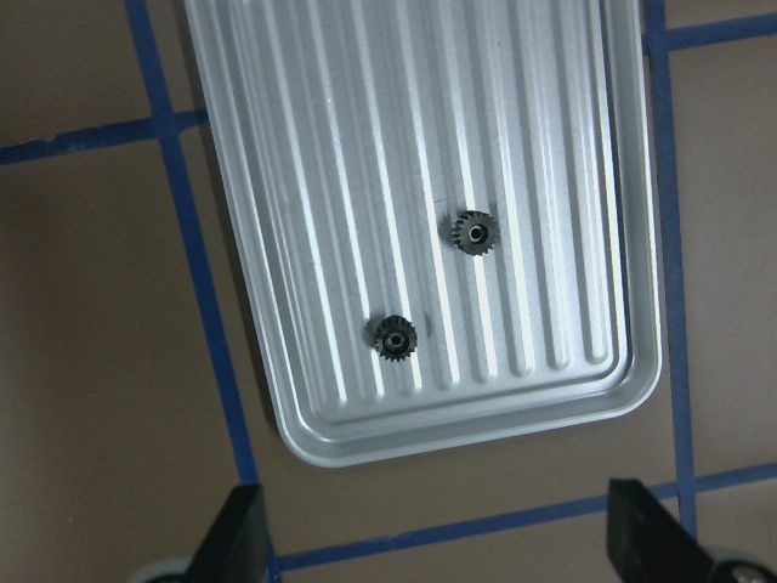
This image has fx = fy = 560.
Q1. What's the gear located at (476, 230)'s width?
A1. The breadth of the gear located at (476, 230) is about 2.3 cm.

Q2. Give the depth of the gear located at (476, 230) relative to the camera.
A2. From the viewpoint of this photo, the gear located at (476, 230) is 28.0 cm away.

